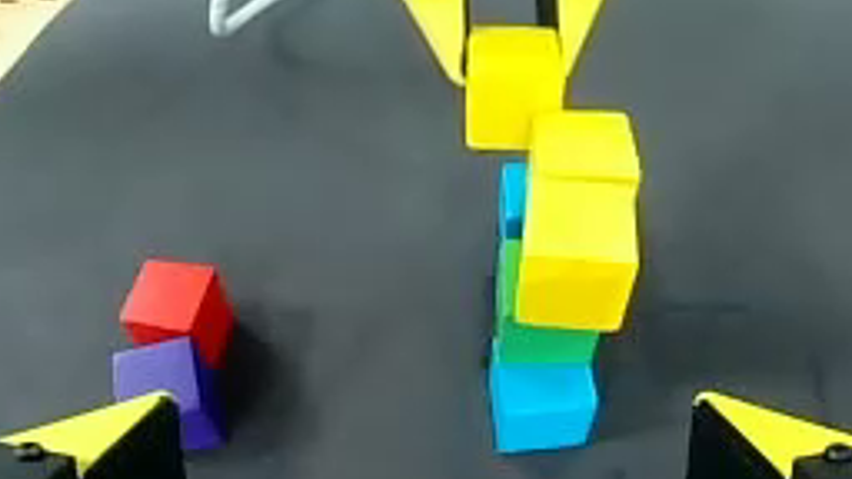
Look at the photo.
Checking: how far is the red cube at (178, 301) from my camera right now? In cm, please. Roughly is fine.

24 cm

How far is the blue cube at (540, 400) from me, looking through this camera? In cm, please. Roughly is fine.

21 cm

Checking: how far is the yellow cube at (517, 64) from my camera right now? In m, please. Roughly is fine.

0.23 m

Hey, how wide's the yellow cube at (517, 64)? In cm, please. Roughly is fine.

3 cm

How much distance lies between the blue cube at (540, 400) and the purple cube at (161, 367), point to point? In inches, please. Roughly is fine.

5 in

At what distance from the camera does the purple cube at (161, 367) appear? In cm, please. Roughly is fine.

21 cm

